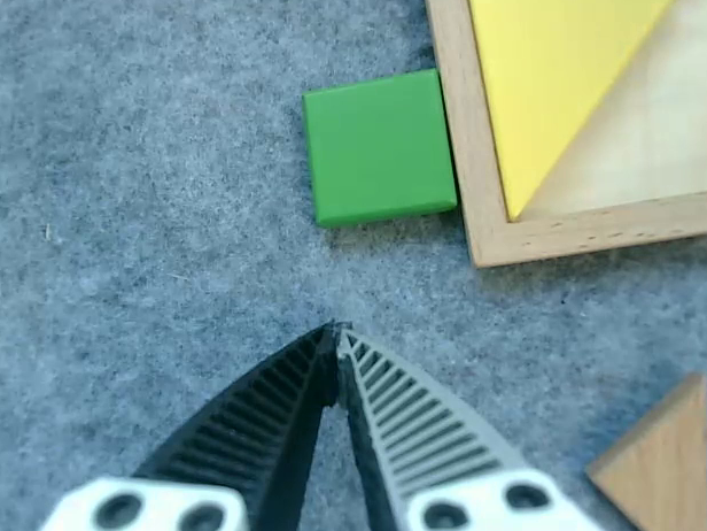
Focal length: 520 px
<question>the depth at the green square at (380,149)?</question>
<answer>12.3 cm.</answer>
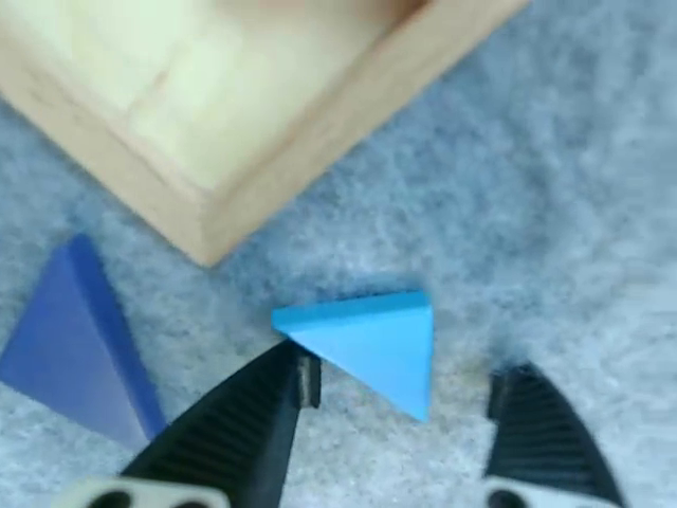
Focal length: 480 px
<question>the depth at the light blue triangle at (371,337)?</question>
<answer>10.5 cm.</answer>
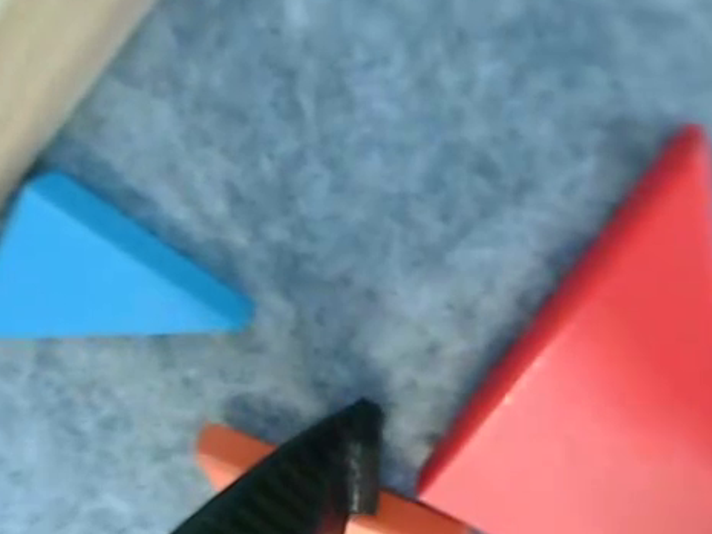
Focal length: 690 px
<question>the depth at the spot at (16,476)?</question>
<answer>14.2 cm.</answer>
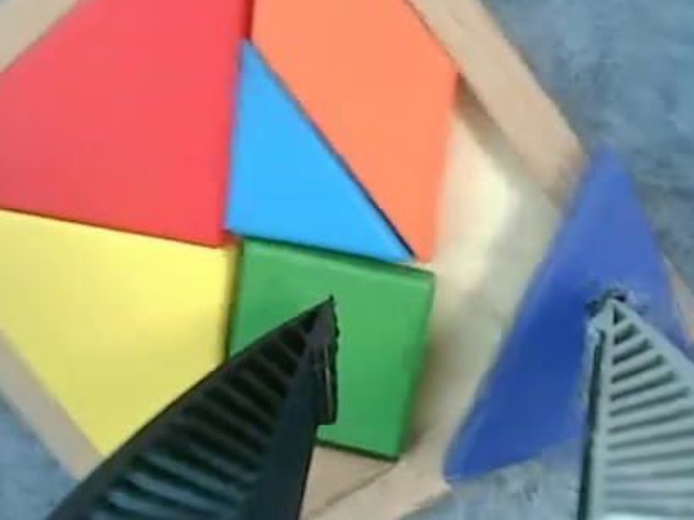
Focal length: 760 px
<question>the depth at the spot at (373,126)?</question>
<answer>11.9 cm.</answer>
